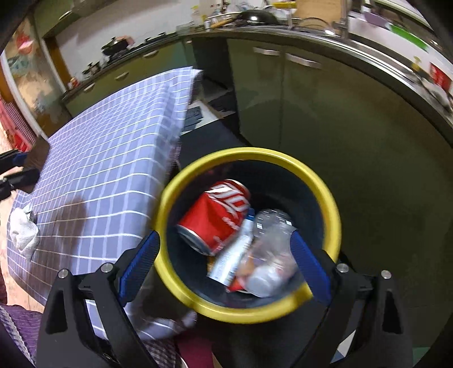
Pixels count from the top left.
Input: Moving sideways, through which edge could the yellow-rimmed bin near (334, 215) leave the frame only after the longer trip: left or right?
Output: Left
Input: If the yellow-rimmed bin near (334, 215) were slid straight up to the top edge of the photo, would it still be in the right half?
Output: Yes
